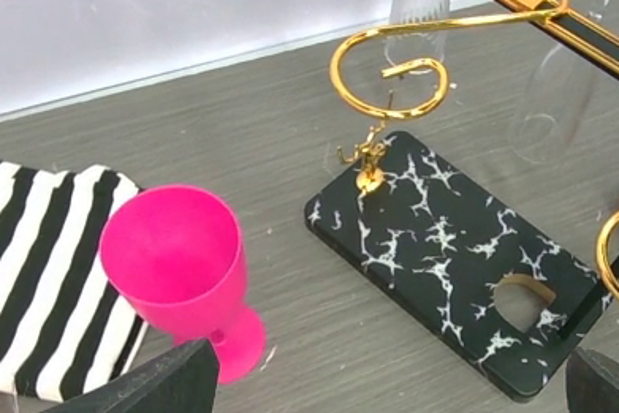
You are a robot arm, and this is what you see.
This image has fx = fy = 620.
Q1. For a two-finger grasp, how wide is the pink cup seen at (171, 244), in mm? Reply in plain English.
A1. The width across the pink cup seen at (171, 244) works out to 76 mm.

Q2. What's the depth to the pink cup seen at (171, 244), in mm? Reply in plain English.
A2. The estimated depth of the pink cup seen at (171, 244) from the camera is 422 mm.

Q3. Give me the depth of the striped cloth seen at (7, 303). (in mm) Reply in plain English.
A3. The camera sees the striped cloth seen at (7, 303) at a depth of 506 mm.

